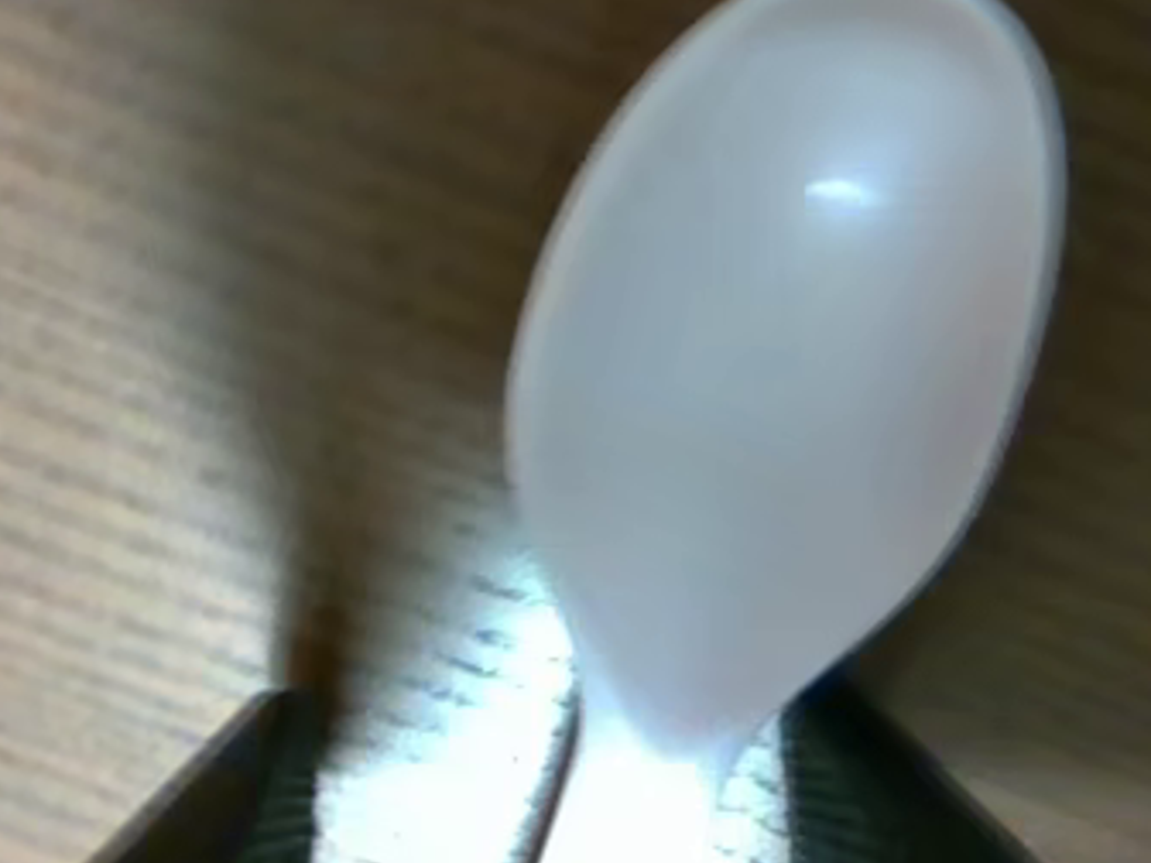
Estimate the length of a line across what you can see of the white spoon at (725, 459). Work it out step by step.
Real span ≈ 3.4 cm
Opposite edges: (509, 387), (958, 537)
Span in the image = sqrt((958 - 509)^2 + (537 - 387)^2) = 473 px
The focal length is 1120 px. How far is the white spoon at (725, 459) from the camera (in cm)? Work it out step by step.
Distance = focal length * real span / span in the image = 1120 * 3.4 / 473 = 8.1 cm
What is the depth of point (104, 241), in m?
0.084
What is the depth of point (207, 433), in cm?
9.0
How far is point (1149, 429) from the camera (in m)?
0.082
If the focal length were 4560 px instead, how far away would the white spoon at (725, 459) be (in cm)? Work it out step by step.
Distance = focal length * real span / span in the image = 4560 * 3.4 / 473 = 32.8 cm
